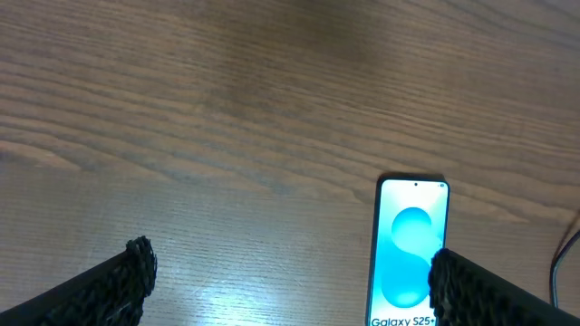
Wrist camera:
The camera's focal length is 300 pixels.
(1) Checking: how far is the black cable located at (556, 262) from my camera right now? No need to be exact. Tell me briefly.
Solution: The black cable located at (556, 262) sits 33 centimetres from the camera.
